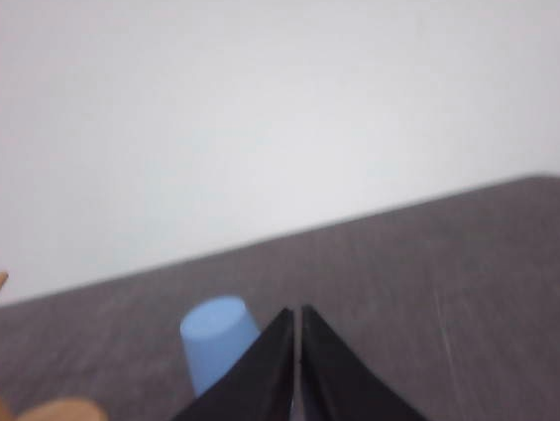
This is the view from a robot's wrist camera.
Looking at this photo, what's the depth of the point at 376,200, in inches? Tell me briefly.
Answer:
The point at 376,200 appears at a camera distance of 29.9 inches.
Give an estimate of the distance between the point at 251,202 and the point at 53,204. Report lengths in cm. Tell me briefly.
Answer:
The distance of the point at 251,202 from the point at 53,204 is about 33.5 centimetres.
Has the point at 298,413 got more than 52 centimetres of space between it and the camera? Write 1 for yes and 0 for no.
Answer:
0
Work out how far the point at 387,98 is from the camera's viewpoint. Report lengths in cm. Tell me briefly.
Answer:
The distance between the lens and the point at 387,98 is 69.9 centimetres.
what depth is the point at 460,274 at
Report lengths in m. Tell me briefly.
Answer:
From where the picture was taken, the point at 460,274 is about 0.527 metres away.
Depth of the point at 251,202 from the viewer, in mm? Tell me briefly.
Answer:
The point at 251,202 lies at roughly 768 millimetres from the camera.
